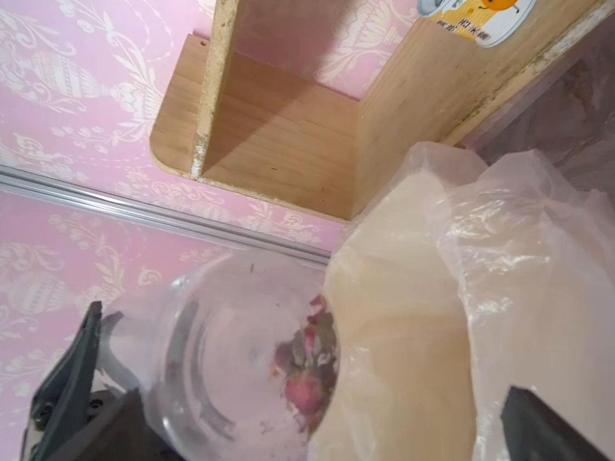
**Distance between the spot at pixel 311,0 and the spot at pixel 373,443 please
(a) 46.5 centimetres
(b) 100.4 centimetres**
a

**How far off is the spot at pixel 373,443 from whoever took this picture?
(a) 28.7 centimetres
(b) 43.7 centimetres**
a

**Where along the depth axis is the spot at pixel 361,445, counting from the camera?
(a) 19.1 centimetres
(b) 29.8 centimetres**
b

